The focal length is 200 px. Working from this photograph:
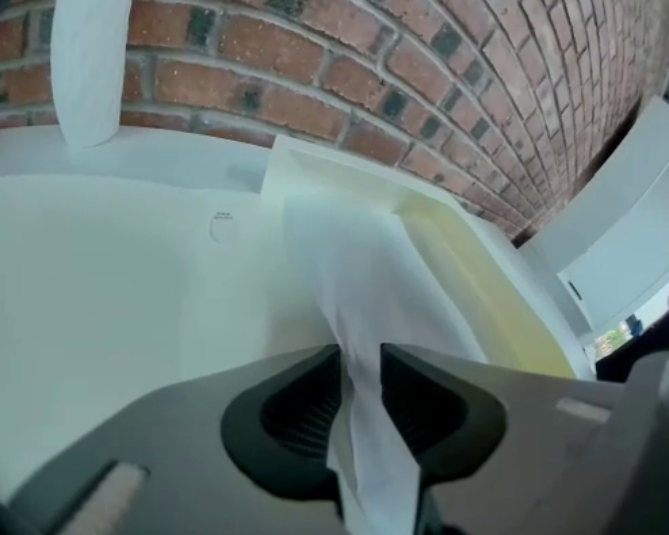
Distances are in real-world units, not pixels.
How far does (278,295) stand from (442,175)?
1.317 ft

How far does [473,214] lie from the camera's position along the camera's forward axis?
530 mm

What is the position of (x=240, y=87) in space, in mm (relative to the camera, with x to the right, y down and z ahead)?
(-110, -190, 167)

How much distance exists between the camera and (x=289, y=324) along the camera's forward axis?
0.422ft

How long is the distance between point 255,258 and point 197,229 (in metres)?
0.046

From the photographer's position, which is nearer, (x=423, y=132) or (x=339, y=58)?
(x=339, y=58)

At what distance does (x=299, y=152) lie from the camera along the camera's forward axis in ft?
0.465

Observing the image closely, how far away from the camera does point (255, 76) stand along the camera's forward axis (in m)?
0.162

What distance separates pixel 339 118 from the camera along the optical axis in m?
0.227

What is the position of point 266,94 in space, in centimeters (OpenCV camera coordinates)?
(-8.4, -19.1, 18.1)

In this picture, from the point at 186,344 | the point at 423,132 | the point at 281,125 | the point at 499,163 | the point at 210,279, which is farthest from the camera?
the point at 499,163

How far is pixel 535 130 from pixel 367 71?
47.3cm

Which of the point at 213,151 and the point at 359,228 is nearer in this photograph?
the point at 359,228

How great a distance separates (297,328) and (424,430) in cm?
8.8

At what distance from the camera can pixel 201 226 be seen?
0.422ft

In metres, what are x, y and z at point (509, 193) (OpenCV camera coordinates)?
(0.565, -0.237, 0.489)

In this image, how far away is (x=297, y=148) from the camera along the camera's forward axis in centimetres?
14.1

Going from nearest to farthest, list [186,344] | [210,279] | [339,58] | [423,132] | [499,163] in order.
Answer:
[186,344] → [210,279] → [339,58] → [423,132] → [499,163]

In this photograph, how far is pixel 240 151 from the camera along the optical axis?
0.665 ft

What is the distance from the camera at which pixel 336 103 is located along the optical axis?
0.209 metres

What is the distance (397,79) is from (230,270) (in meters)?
0.289

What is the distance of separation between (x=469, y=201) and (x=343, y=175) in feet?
1.572

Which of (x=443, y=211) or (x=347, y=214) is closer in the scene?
(x=347, y=214)
